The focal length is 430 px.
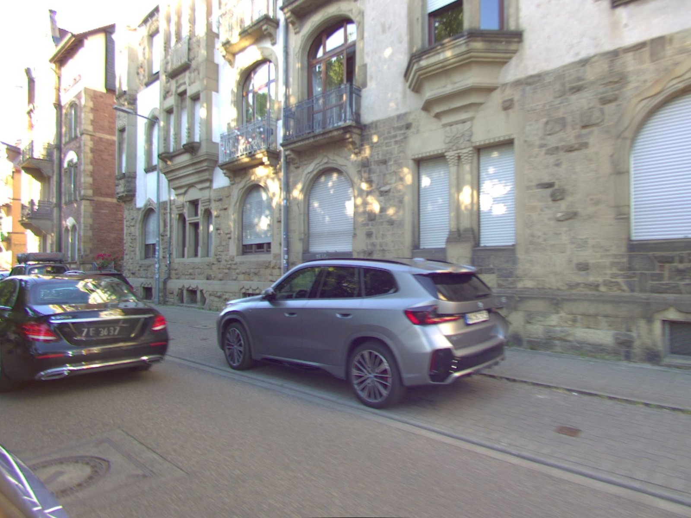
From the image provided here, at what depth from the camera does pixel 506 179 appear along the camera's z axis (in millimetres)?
7891

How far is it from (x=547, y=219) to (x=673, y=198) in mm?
1723

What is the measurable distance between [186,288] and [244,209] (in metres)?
4.06

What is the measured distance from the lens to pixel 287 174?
1190 centimetres

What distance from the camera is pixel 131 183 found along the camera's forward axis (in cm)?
1918

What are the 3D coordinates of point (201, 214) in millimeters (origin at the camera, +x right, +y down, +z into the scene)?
(-5016, -1516, 15199)

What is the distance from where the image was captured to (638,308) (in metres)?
6.13

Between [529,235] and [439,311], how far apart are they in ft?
12.8

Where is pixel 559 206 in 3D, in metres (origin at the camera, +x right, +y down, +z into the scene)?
(3.55, -0.84, 7.00)

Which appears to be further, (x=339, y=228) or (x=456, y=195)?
(x=339, y=228)

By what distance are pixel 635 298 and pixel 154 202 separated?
1693 cm

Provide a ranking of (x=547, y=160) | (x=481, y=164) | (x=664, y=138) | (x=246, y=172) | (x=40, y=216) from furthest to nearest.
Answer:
(x=40, y=216) → (x=246, y=172) → (x=481, y=164) → (x=547, y=160) → (x=664, y=138)

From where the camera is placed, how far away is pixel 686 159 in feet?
19.8

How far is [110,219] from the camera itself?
82.0ft

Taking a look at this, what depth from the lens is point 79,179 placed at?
970 inches

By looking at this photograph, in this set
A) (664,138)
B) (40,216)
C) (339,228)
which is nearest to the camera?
(664,138)

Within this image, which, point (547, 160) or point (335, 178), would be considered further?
point (335, 178)

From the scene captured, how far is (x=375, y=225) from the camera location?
9712mm

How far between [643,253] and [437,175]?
4.00m

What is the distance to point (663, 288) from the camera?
6.00 metres

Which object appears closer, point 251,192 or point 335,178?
point 335,178

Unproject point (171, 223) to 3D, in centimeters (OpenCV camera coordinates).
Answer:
(-666, -132, 1677)

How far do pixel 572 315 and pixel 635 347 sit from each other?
94cm
